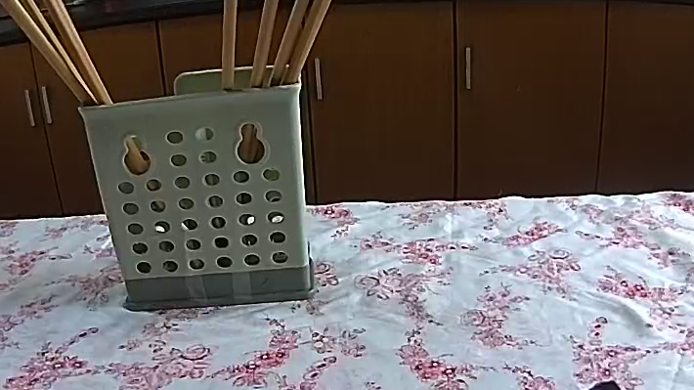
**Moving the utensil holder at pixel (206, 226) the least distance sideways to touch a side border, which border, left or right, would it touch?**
Left.

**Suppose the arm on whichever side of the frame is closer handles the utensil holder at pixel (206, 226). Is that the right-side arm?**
No.

